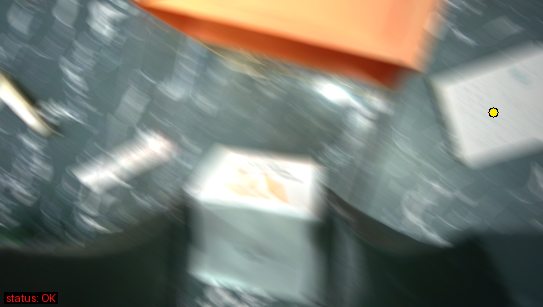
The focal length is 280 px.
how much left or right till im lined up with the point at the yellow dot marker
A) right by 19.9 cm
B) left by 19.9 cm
A
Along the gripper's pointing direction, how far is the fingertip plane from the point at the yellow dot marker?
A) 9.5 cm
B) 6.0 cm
A
